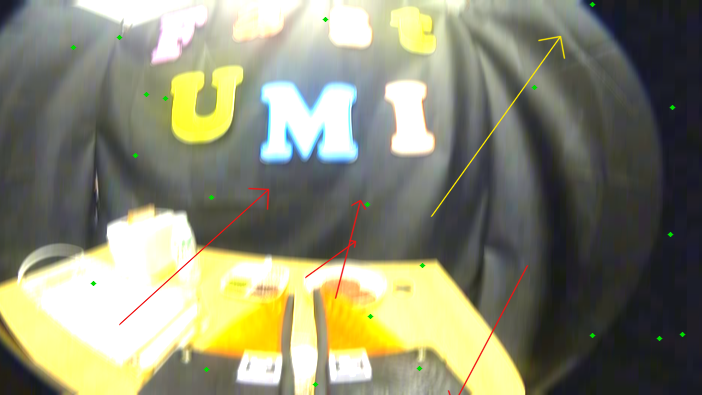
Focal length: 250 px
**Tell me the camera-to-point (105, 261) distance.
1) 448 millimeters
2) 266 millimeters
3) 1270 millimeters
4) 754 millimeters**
1

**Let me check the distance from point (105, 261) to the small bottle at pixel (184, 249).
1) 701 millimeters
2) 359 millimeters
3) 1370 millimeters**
2

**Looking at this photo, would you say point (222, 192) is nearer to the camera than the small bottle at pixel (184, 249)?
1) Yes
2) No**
2

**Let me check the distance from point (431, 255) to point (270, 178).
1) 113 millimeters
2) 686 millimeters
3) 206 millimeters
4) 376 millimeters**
2

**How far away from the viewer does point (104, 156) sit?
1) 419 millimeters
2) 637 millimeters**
2

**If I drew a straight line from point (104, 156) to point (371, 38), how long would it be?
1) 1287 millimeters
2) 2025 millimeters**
1

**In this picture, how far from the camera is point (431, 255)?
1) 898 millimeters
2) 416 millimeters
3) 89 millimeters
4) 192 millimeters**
1

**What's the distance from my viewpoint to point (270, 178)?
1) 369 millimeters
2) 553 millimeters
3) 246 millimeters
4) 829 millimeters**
4

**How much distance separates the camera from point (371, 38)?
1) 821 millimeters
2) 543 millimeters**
1

